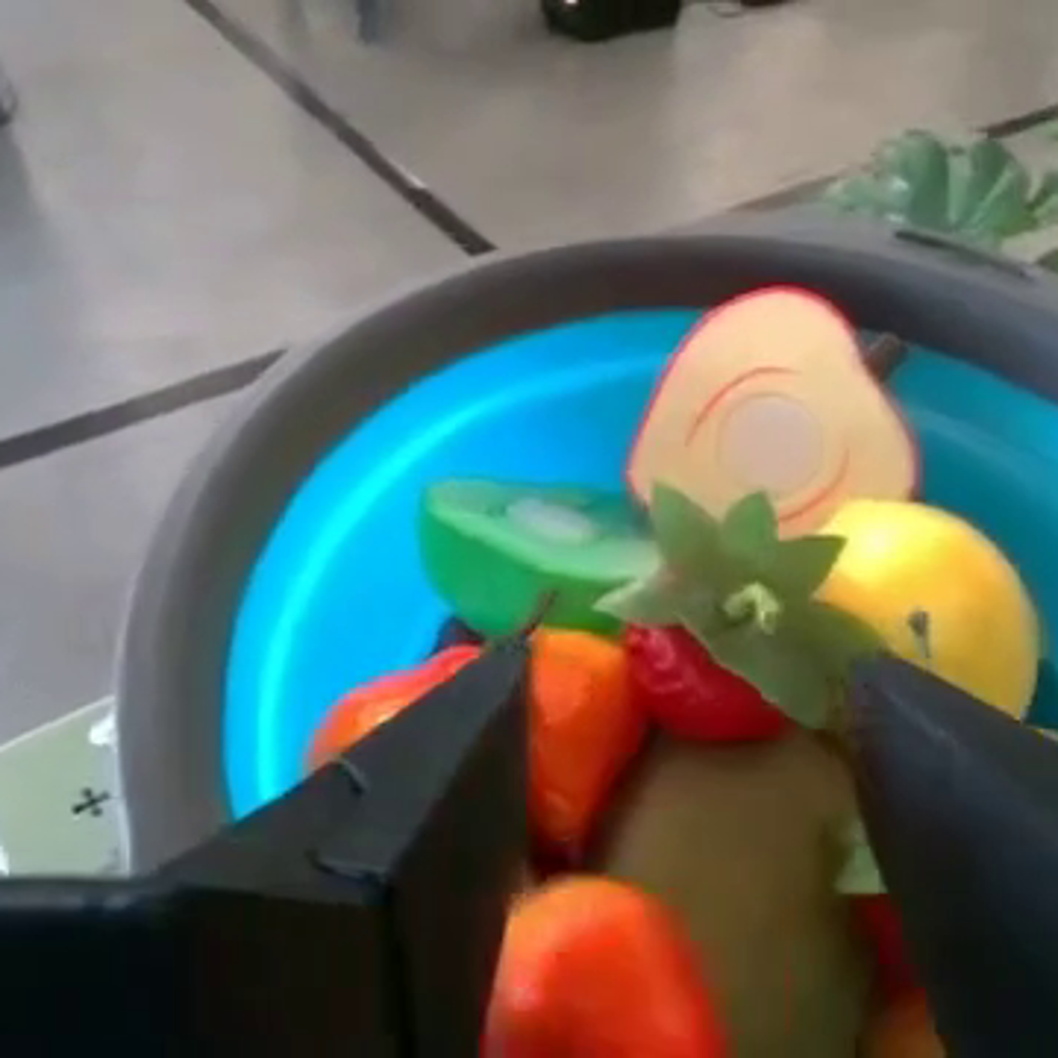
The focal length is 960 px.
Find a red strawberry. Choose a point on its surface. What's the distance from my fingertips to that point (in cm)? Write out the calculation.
Where the fingertips would meet: at (690, 703), depth ≈ 11.0 cm
Red strawberry: at (683, 677), depth ≈ 14.5 cm
Ahead = object depth - fingertip depth = 14.5 - 11.0 = 3.5 cm
Right of the fingertips ≈ 0.2 cm
Down from the fingertips ≈ 0.2 cm
Distance = sqrt(ahead^2 + right^2 + down^2) = sqrt(3.5^2 + 0.2^2 + 0.2^2) = 3.5 cm
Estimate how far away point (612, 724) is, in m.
0.150
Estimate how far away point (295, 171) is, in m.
2.467
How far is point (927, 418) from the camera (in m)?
0.210
